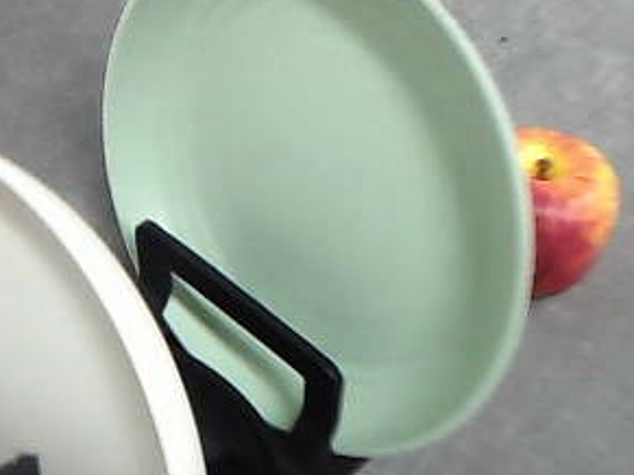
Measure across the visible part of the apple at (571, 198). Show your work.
Real span ≈ 7.0 cm
Edges: (565, 133), (580, 283)
Span in pixels = √((580 - 565)² + (283 - 133)²) = 151 px
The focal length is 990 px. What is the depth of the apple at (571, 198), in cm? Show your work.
Depth = focal length × real span / span in pixels = 990 × 7.0 / 151 = 45.9 cm
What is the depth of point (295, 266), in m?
0.397
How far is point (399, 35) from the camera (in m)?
0.329
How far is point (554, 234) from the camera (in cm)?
43.8
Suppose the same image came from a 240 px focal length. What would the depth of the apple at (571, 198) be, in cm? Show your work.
Depth = focal length × real span / span in pixels = 240 × 7.0 / 151 = 11.1 cm
